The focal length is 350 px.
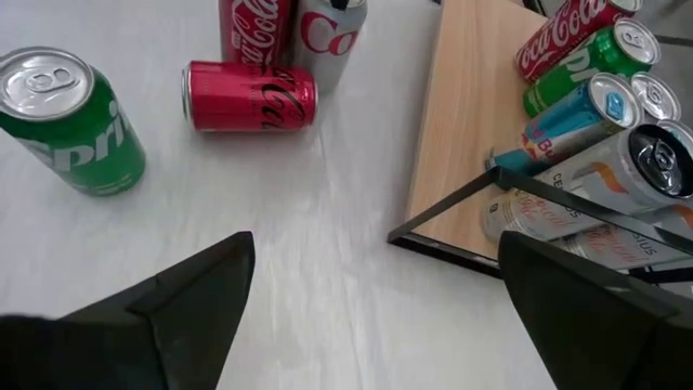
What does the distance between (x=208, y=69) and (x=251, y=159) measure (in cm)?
9.5

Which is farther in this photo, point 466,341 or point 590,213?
point 466,341

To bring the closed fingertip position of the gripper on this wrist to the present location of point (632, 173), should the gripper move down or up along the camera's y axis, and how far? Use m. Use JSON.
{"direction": "up", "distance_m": 0.033}

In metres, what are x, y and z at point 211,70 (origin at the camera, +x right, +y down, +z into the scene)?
(-0.119, -0.112, 0.316)

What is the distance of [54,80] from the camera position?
0.215m

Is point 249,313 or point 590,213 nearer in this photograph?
point 590,213

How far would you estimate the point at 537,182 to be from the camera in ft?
0.721

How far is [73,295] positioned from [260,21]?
278 millimetres

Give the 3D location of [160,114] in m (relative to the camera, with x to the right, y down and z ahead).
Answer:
(-0.186, -0.083, 0.358)

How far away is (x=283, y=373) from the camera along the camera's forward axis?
0.996 feet

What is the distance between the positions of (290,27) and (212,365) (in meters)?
0.342

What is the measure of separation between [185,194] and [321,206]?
0.132 m

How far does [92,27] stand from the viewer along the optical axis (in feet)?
1.219

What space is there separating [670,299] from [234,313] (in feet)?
0.308

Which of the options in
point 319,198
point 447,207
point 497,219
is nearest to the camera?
point 447,207

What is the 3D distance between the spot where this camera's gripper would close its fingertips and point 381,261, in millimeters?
263

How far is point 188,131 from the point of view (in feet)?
1.179

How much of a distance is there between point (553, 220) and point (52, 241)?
1.361 ft

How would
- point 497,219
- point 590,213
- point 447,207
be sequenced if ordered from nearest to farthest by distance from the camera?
point 590,213 < point 447,207 < point 497,219

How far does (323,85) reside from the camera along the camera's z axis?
1.308 feet

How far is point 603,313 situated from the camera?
0.070 m

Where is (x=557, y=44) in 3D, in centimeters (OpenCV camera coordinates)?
(24.5, -17.4, 40.2)

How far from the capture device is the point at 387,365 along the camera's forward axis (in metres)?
0.330

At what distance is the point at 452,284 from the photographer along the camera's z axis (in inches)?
14.90

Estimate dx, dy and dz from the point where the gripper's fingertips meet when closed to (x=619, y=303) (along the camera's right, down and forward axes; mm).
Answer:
(41, 2, -43)

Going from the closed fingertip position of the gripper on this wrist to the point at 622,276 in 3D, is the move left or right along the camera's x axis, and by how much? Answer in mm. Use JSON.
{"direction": "right", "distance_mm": 48}

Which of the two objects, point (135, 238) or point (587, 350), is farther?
point (135, 238)
